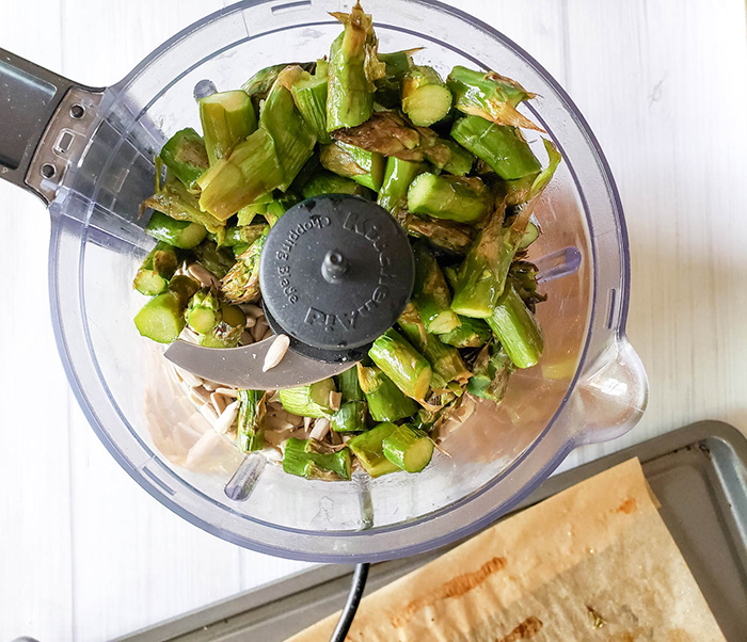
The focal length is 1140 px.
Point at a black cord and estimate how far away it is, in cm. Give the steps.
Position in the image: (351, 604)
Edge pixels: (337, 641), (365, 564)
Apparent size = sqrt((365 - 337)**2 + (641 - 564)**2) = 82 px
Physical size ~ 3.1 cm
Depth = focal length * physical size / apparent size = 1140 * 3.1 / 82 = 43.1 cm
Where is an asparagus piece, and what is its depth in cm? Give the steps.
Position in the image: (489, 96)
Edge pixels: (448, 77), (541, 130)
Apparent size = sqrt((541 - 448)**2 + (130 - 77)**2) = 107 px
Physical size ~ 3.2 cm
Depth = focal length * physical size / apparent size = 1140 * 3.2 / 107 = 34.1 cm
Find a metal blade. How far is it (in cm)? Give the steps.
Position in the image: (250, 365)
Edge pixels: (164, 354), (350, 367)
Apparent size = sqrt((350 - 164)**2 + (367 - 354)**2) = 186 px
Physical size ~ 6.0 cm
Depth = focal length * physical size / apparent size = 1140 * 6.0 / 186 = 36.8 cm
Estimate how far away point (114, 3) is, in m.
0.46
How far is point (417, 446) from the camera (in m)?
0.37
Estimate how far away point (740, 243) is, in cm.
47.6
